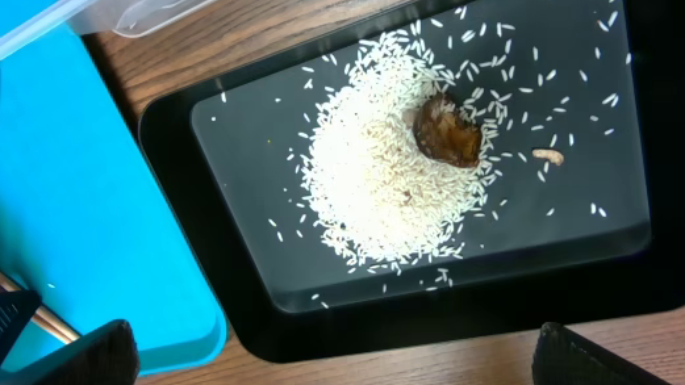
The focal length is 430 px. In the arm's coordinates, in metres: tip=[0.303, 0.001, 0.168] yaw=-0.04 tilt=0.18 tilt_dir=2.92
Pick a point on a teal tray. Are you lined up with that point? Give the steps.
Teal tray: at (42, 191)
Spot straight below the gripper: (385, 137)
Gap right in the picture ≈ -0.256 m
Gap up in the picture ≈ -0.056 m
Picture right, in the arm's axes = (cos(yaw), sin(yaw)) = (cos(-0.04), sin(-0.04)) = (0.999, -0.040)
Picture up, in the arm's axes = (-sin(yaw), cos(yaw)) = (0.040, 0.999)
Move = gap right × picture right + gap up × picture up = -0.256 × (0.999, -0.040) + (-0.056) × (0.040, 0.999) = (-0.258, -0.046) m
New position = tip + move = (0.303, 0.001) + (-0.258, -0.046) = (0.045, -0.045) m
Distance to move = √((-0.258)² + (-0.046)²) = 0.262 m
Lined up (within 0.02 m)? 0.262 ≥ 0.02, so no
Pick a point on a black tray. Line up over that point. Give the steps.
Black tray: at (630, 267)
Spot straight below the gripper: (385, 137)
Gap right in the picture ≈ 0.146 m
Gap up in the picture ≈ -0.069 m
Picture right, in the arm's axes = (cos(yaw), sin(yaw)) = (cos(-0.04), sin(-0.04)) = (0.999, -0.040)
Picture up, in the arm's axes = (-sin(yaw), cos(yaw)) = (0.040, 0.999)
Move = gap right × picture right + gap up × picture up = 0.146 × (0.999, -0.040) + (-0.069) × (0.040, 0.999) = (0.143, -0.075) m
New position = tip + move = (0.303, 0.001) + (0.143, -0.075) = (0.446, -0.074) m
Distance to move = √(0.143² + (-0.075)²) = 0.161 m
Lined up before moving (within 0.02 m)? 0.161 ≥ 0.02, so no
